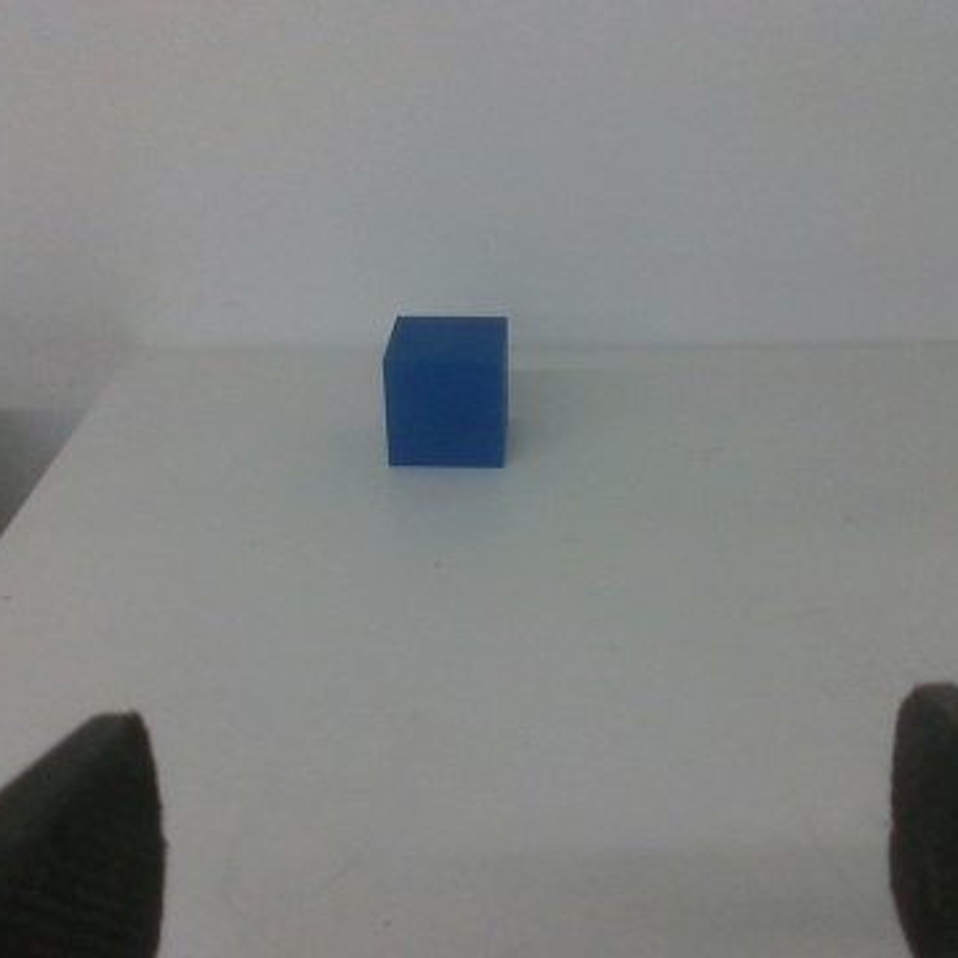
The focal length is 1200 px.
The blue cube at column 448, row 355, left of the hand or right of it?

left

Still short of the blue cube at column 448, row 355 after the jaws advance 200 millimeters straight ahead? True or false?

true

